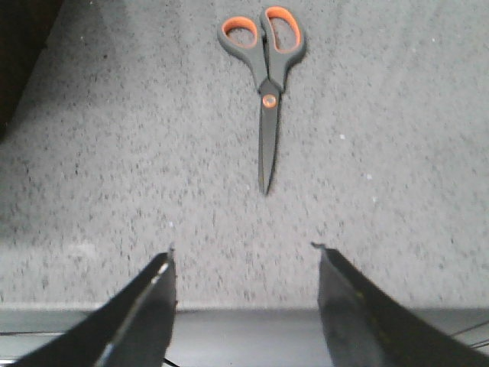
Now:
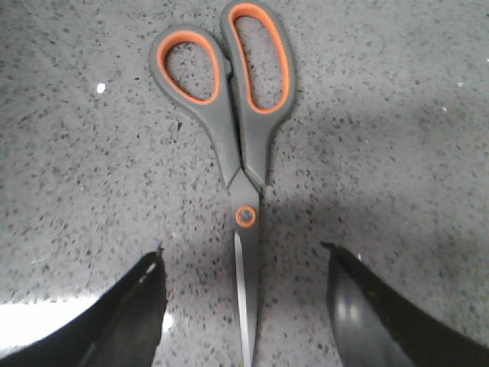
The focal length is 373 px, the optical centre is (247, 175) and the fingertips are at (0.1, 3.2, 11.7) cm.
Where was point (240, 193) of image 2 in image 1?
[266, 91]
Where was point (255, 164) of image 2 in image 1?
[277, 77]
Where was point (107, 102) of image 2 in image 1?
[189, 52]
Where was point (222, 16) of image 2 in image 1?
[261, 13]
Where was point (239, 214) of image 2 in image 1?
[265, 98]
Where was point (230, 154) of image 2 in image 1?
[261, 71]
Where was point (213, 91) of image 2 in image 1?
[253, 41]
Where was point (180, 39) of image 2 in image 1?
[236, 23]
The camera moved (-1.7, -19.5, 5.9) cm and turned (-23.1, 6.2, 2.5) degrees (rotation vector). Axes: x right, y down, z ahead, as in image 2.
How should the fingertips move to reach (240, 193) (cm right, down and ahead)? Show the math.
Same point in image 1: (266, 91)
Lens distortion: small
With the camera's turn undone = (266, 91) rotated by (23.1, -6.2, -2.5) degrees = (217, -94)
Disparity in y = -94 − 193 = -287 px
Pixels from centre = -94 − 175 = -269 px
Depth = (focal length × move down − pixels from centre × move ahead) / disparity = (373 × (-19.5) − (-269) × 5.9) / (-287) = (-7273.5 − (-1587.1)) / (-287) = -5686.4 / (-287) = 19.8 cm
Right of the camera = (x − centre x) × depth / focal length = (240 − 247) × 19.8 / 373 = -0.4 cm
Down from the camera = (y − centre y) × depth / focal length = (193 − 175) × 19.8 / 373 = 1.0 cm
From the fingertips = (right, down, depth) − fingertips = (-0.4, 1.0, 19.8) − (0.1, 3.2, 11.7) = (-0.5, -2.2, 8.1) cm
Between the fingers? no
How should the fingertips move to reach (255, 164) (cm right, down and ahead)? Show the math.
Same point in image 1: (277, 77)
Lens distortion: small
With the camera's turn undone = (277, 77) rotated by (23.1, -6.2, -2.5) degrees = (229, -115)
Disparity in y = -115 − 164 = -279 px
Pixels from centre = -115 − 175 = -290 px
Depth = (focal length × move down − pixels from centre × move ahead) / disparity = (373 × (-19.5) − (-290) × 5.9) / (-279) = (-7273.5 − (-1711)) / (-279) = -5562.5 / (-279) = 19.9 cm
Right of the camera = (x − centre x) × depth / focal length = (255 − 247) × 19.9 / 373 = 0.4 cm
Down from the camera = (y − centre y) × depth / focal length = (164 − 175) × 19.9 / 373 = -0.6 cm
From the fingertips = (right, down, depth) − fingertips = (0.4, -0.6, 19.9) − (0.1, 3.2, 11.7) = (0.3, -3.8, 8.2) cm
Between the fingers? no
